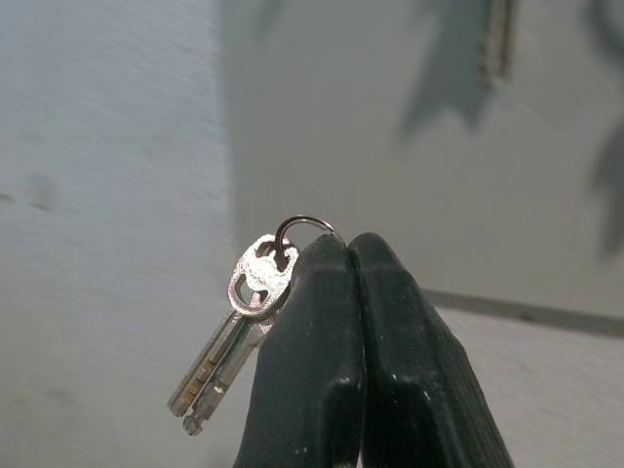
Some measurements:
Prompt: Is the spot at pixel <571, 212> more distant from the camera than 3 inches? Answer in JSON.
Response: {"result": true}

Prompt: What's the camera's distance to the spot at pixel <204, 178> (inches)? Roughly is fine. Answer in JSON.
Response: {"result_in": 7}

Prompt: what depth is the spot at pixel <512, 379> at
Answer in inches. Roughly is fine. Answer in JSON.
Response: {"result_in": 7}

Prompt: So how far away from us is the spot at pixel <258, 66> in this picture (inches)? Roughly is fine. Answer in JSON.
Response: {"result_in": 6}

